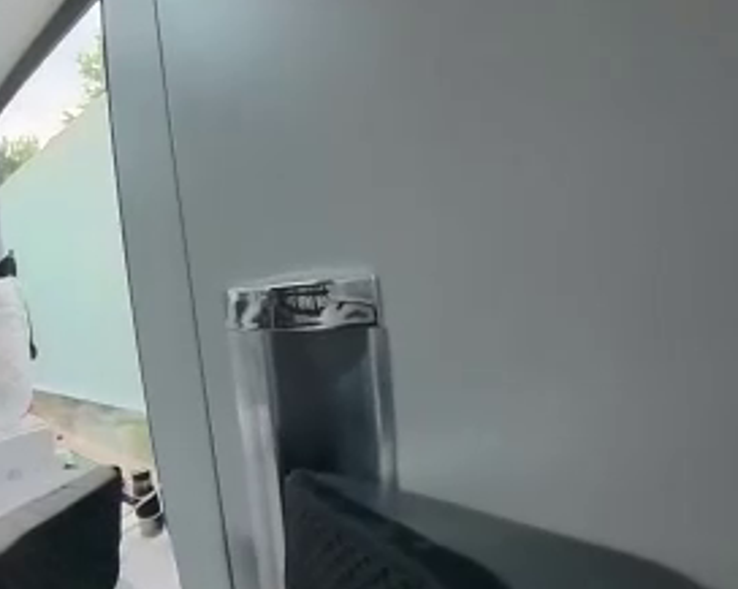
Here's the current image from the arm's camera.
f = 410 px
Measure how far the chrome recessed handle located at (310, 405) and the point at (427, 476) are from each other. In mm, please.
About 33 millimetres, straight-line.
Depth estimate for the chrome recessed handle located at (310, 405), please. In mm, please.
It's 99 millimetres away.
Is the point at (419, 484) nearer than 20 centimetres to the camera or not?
yes
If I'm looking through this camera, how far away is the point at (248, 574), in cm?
The point at (248, 574) sits about 10.7 centimetres away.
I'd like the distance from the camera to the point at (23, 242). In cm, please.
Roughly 164.4 centimetres from the viewpoint.
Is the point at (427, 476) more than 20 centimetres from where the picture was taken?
no
